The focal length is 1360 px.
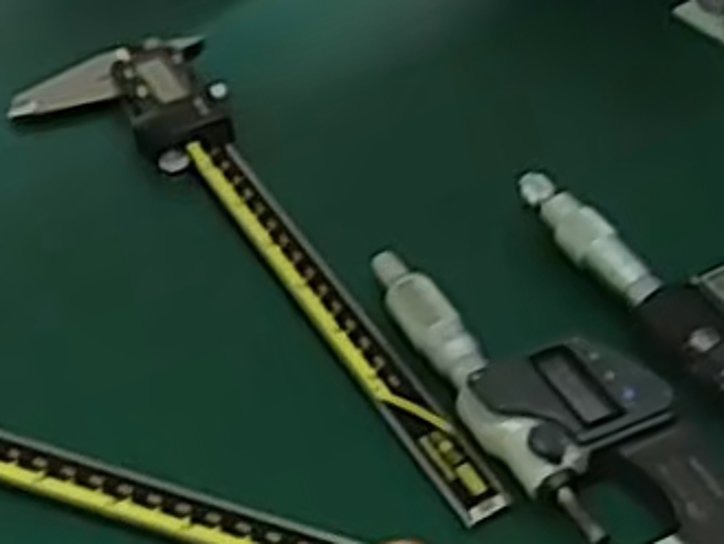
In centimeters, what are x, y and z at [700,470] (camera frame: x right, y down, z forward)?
(10.2, 6.0, 40.2)

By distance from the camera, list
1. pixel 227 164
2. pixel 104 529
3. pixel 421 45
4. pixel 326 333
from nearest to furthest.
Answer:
pixel 104 529
pixel 326 333
pixel 227 164
pixel 421 45

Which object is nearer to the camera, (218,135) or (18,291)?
(18,291)

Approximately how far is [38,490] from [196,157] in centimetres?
16.3

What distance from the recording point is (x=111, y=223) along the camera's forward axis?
517 millimetres

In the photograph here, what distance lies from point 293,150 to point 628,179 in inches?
7.12

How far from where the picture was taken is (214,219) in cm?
51.3

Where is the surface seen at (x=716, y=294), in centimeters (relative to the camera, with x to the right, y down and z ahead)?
(11.8, 0.7, 44.3)

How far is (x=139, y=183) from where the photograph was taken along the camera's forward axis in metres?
0.534

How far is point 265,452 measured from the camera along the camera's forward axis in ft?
1.430

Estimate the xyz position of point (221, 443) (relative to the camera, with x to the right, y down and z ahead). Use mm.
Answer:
(-44, 55, 440)

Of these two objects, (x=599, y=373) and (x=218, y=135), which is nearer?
(x=599, y=373)

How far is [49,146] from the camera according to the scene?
0.561 m

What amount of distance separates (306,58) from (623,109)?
0.170m

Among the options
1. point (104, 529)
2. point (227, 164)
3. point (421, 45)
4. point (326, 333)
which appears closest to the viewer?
point (104, 529)

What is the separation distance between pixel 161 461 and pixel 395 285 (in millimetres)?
97

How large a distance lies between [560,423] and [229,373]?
0.385ft

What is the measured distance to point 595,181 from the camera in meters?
0.583

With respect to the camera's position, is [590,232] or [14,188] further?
[14,188]

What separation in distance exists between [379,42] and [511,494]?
0.304 m

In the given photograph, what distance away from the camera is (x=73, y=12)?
0.713 metres

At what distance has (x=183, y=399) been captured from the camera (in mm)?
453

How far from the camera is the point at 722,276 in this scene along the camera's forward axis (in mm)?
447
